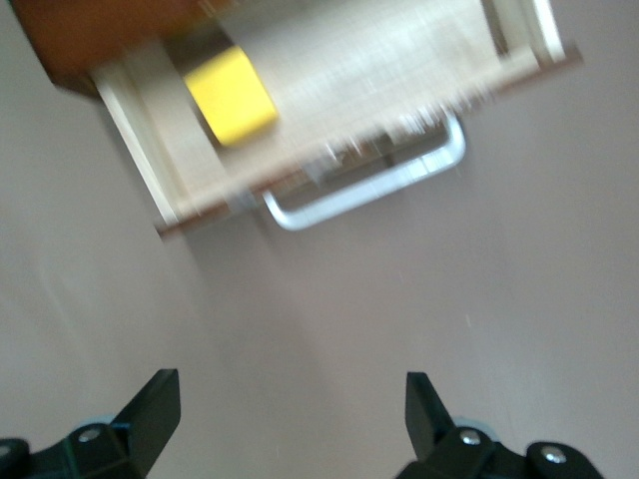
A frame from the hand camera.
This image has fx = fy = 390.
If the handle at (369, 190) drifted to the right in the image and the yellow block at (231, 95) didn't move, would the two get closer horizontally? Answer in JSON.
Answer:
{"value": "no"}
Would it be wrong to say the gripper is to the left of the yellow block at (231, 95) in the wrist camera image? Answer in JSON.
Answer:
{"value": "yes"}
